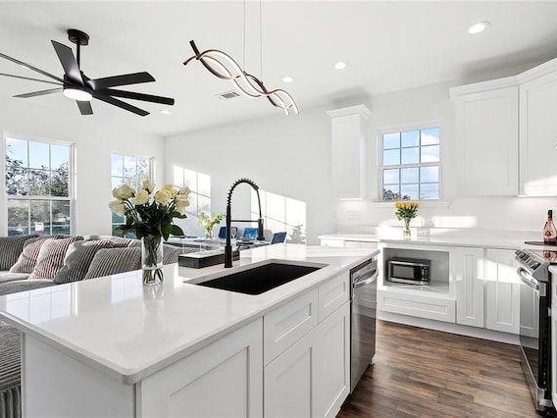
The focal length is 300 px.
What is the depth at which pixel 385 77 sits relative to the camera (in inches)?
137

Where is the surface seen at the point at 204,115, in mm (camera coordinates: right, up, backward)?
(-1245, 1582, -5046)

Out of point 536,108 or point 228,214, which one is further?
point 536,108

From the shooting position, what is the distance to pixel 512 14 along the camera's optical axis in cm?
233

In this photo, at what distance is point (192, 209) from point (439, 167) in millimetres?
4514

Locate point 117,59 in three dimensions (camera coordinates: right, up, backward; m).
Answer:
(-1.68, 1.56, -3.15)

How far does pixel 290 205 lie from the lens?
4.83m

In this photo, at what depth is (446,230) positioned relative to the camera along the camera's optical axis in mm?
3533

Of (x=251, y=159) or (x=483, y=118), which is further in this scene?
(x=251, y=159)

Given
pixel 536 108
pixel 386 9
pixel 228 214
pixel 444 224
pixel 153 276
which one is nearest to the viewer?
pixel 153 276

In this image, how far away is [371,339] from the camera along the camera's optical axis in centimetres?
224

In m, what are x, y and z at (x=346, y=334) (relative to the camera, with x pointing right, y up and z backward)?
(0.42, -0.77, -1.81)

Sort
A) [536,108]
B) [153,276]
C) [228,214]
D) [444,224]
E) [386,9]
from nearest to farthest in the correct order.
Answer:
[153,276] → [228,214] → [386,9] → [536,108] → [444,224]

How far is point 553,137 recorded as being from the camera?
263cm

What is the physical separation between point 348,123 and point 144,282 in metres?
3.36

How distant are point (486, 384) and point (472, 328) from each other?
3.04 ft

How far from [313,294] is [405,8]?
2327 mm

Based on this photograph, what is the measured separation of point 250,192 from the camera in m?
5.33

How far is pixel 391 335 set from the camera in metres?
2.93

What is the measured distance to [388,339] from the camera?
2.82 m

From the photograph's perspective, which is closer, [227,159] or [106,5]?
[106,5]

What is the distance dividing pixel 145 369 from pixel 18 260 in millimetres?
4484

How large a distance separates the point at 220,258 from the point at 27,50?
3.06 m
